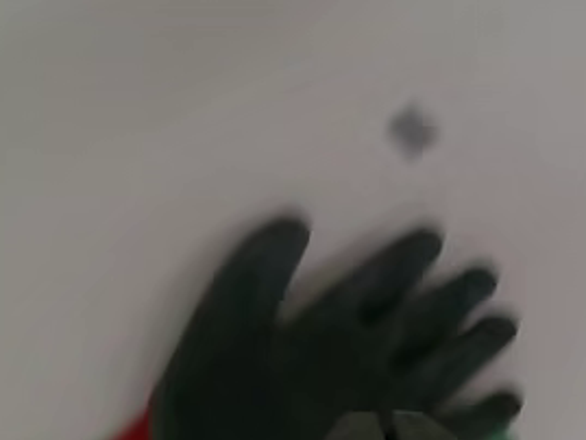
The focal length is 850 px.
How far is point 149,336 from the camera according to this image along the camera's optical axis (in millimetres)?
394

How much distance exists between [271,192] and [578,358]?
18.1 cm

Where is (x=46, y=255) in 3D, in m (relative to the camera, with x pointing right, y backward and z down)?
(-0.116, -0.399, 0.017)

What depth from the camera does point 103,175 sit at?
42.3cm

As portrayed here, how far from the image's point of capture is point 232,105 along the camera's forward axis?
0.456m

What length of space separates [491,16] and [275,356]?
0.266 meters

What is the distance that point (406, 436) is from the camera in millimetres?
91

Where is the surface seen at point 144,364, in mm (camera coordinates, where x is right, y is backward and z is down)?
(-68, -388, 67)

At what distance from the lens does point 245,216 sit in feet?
1.412

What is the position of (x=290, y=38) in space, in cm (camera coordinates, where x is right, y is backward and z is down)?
(-0.1, -48.4, -10.0)

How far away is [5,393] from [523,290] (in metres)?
0.264

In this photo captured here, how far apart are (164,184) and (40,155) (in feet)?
0.202

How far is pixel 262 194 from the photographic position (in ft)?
1.436

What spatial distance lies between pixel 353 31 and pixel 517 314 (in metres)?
0.185

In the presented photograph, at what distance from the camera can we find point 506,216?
466mm

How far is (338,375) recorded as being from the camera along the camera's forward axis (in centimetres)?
38.4

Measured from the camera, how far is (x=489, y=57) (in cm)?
51.2

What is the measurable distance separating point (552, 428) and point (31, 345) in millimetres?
255
